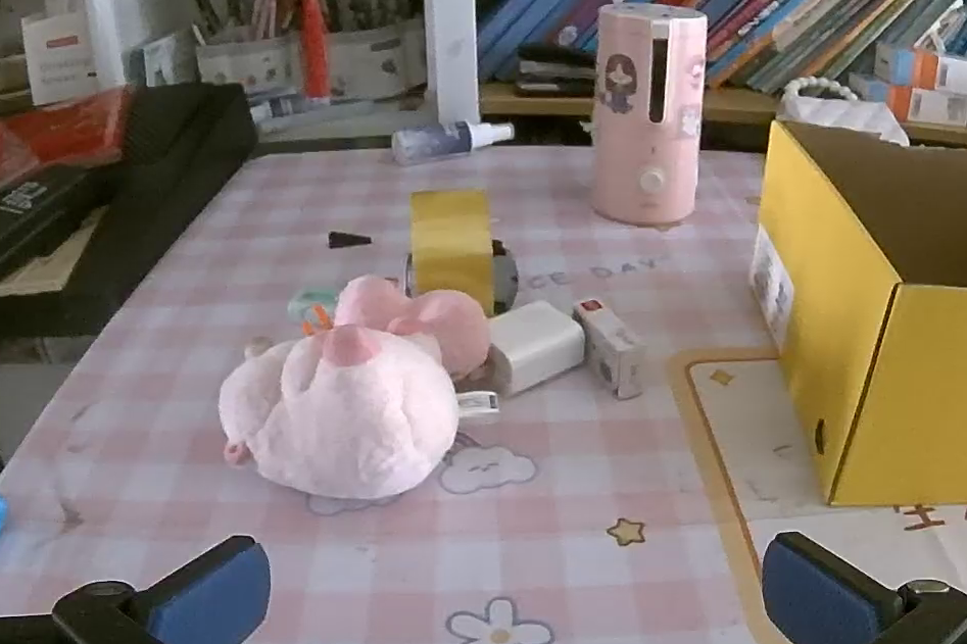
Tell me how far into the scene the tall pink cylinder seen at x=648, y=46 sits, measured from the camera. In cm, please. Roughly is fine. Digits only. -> 50
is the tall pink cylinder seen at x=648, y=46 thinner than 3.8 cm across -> no
